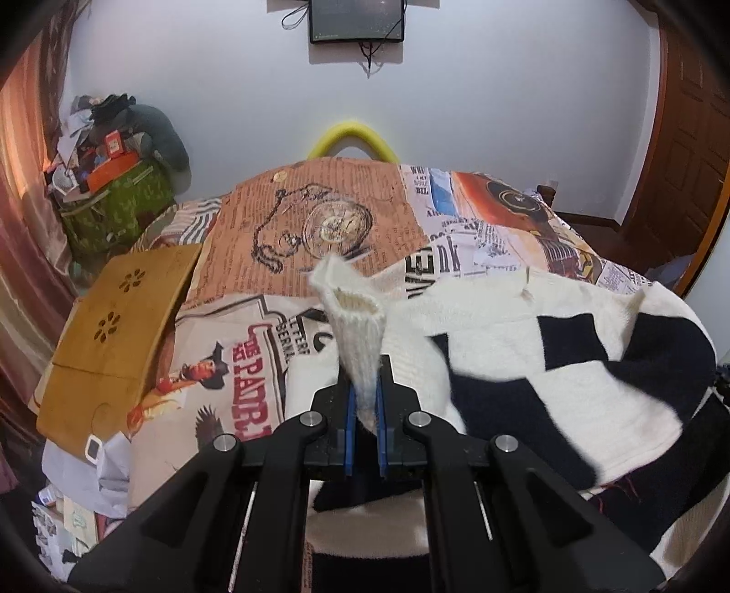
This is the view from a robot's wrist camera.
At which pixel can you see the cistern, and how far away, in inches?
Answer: I can't see the cistern here.
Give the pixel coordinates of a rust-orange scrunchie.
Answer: I don't see the rust-orange scrunchie anywhere in the frame.
